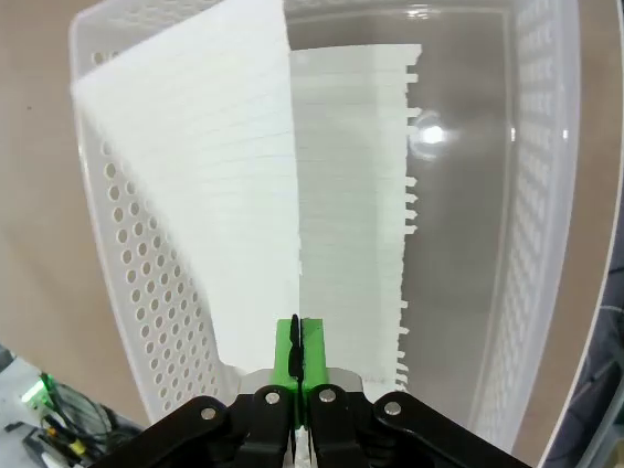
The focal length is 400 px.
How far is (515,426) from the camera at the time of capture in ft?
0.460

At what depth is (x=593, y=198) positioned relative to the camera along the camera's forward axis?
16.5cm

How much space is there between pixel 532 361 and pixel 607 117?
0.398 feet

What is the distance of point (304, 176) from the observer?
215mm

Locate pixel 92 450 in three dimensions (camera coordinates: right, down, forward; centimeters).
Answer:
(-51.8, 51.2, 74.7)

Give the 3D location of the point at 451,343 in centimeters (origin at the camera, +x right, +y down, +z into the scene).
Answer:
(8.0, 6.3, 21.6)

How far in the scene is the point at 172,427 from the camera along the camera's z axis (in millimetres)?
83

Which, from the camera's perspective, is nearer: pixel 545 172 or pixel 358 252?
pixel 545 172

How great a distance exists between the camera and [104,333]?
35.0 centimetres

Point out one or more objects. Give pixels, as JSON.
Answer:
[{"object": "white mesh basket", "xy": [137, 280]}]

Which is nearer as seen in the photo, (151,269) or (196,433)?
(196,433)

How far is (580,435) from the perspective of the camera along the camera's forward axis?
1043 mm

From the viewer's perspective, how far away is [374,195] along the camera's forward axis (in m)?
0.204

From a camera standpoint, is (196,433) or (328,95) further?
(328,95)

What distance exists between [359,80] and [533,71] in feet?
0.284

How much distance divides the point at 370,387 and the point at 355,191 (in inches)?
5.07

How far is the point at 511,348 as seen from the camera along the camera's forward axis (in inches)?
6.09

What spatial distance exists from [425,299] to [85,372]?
1.303 feet
